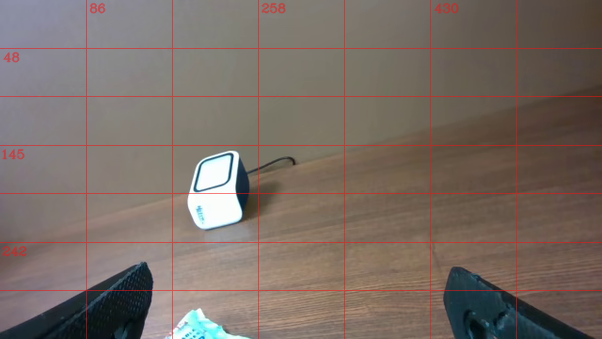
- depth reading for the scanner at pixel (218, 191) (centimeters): 50
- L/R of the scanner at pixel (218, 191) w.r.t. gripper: left
